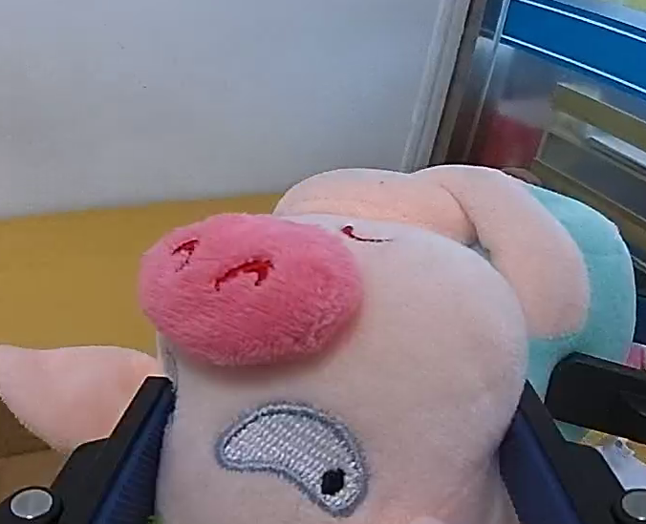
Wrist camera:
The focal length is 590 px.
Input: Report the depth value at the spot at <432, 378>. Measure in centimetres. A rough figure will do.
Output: 10
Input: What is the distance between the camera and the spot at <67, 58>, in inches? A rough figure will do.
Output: 29
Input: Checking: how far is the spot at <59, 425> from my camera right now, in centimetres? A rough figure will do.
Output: 12
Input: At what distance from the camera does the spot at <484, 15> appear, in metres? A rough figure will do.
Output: 1.07
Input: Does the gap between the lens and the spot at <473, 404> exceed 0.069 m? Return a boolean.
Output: true
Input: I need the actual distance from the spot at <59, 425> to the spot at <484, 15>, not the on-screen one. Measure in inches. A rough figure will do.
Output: 45
